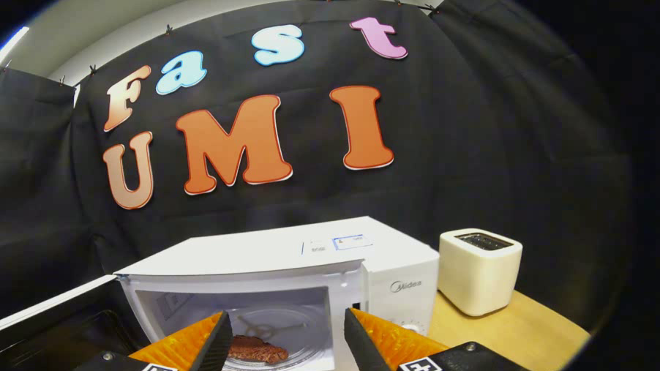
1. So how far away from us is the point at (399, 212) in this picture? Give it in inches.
I'd estimate 28.5 inches.
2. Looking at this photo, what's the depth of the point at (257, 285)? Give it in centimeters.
It's about 22.6 centimeters away.
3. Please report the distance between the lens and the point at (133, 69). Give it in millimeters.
It's about 680 millimeters away.
